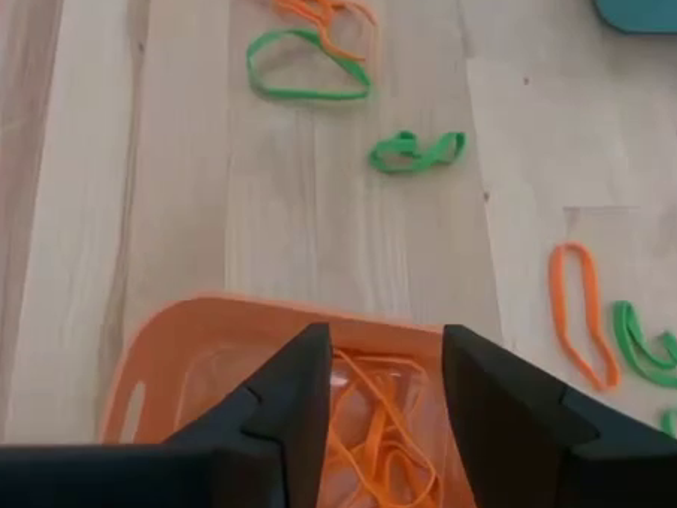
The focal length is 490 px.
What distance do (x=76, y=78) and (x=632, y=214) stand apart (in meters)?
0.320

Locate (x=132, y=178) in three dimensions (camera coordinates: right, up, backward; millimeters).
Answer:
(-106, 39, -250)

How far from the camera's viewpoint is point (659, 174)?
287mm

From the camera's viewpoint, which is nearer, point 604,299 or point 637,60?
point 604,299

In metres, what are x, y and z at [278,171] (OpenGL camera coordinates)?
(-0.032, 0.044, -0.261)

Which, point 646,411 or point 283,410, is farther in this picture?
point 646,411

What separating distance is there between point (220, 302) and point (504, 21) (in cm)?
25.6

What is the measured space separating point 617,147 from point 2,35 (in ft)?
1.174

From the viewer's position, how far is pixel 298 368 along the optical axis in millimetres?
80

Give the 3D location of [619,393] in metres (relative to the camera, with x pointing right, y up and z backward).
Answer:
(0.144, -0.072, -0.245)

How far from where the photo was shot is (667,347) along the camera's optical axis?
0.820ft

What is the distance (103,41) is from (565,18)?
0.285 m

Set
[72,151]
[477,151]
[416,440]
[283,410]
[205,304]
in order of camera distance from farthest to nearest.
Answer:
[477,151]
[72,151]
[416,440]
[205,304]
[283,410]

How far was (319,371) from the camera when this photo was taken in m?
0.083

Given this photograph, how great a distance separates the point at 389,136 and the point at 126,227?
0.486ft

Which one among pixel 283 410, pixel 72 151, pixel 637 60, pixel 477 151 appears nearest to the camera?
pixel 283 410

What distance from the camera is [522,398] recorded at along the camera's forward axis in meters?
0.071

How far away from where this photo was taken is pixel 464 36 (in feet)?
0.986

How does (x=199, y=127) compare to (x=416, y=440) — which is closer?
(x=416, y=440)

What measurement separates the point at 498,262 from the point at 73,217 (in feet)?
0.719

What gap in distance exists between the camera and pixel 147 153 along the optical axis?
25.5 centimetres

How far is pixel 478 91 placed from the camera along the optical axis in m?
0.289

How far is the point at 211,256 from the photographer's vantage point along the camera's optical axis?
0.798 ft
